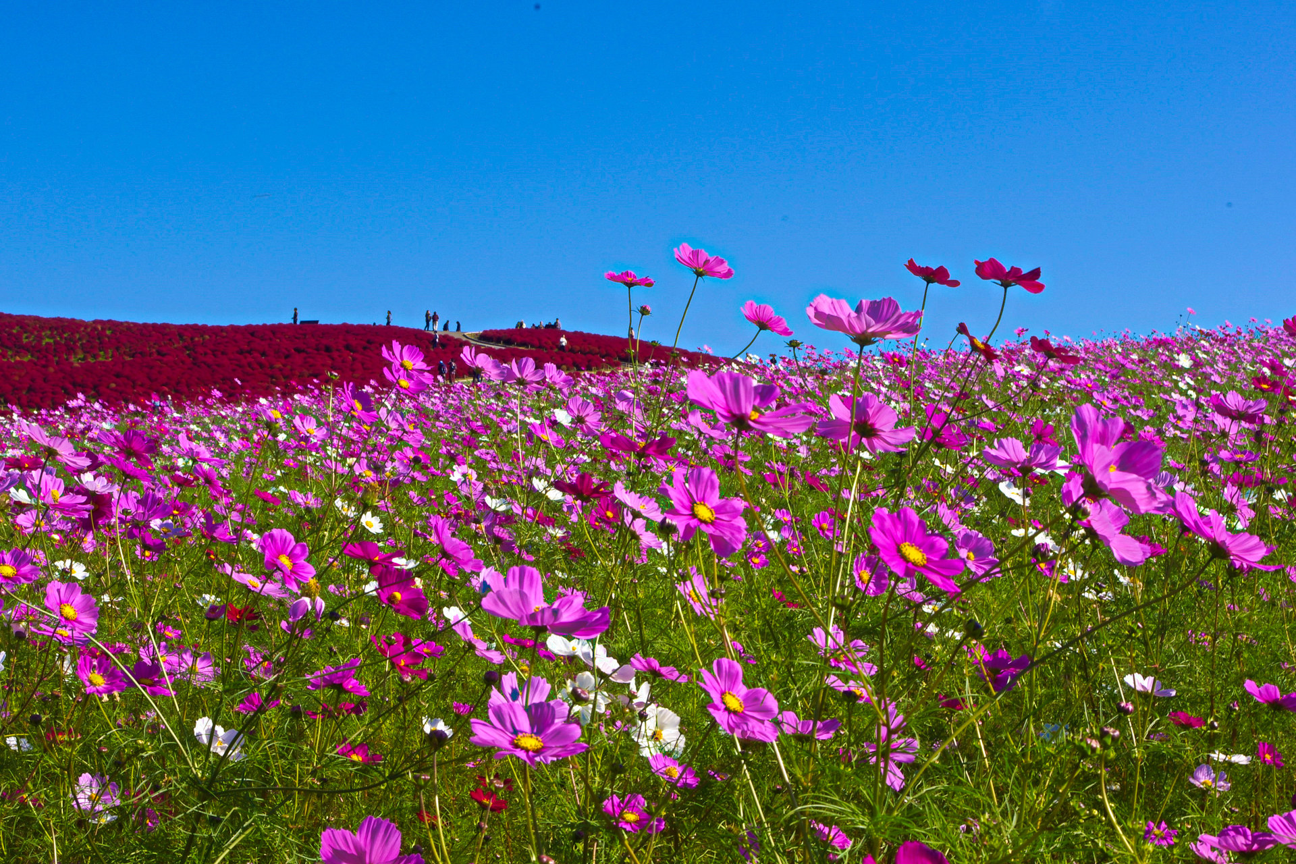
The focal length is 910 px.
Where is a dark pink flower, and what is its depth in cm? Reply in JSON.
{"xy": [863, 319], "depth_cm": 57.7}
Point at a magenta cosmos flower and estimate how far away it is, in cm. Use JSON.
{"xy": [539, 611], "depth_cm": 51.2}
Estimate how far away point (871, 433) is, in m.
0.58
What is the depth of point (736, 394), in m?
0.53
